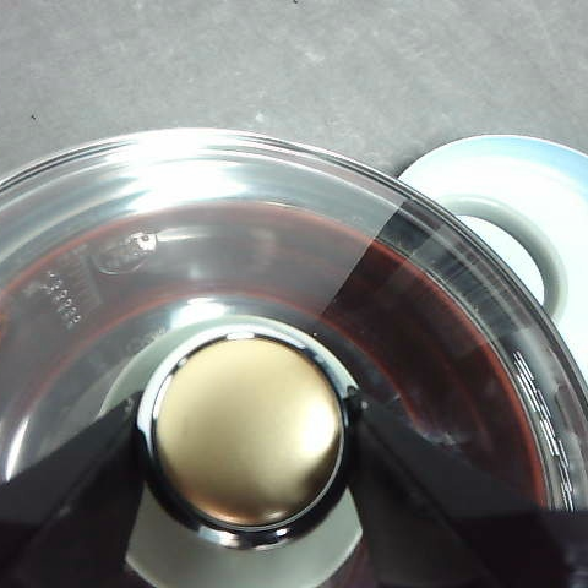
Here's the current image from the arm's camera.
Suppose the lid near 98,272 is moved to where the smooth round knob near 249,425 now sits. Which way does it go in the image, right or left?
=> right
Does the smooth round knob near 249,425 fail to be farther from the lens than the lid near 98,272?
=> yes
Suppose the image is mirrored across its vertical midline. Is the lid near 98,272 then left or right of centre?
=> right
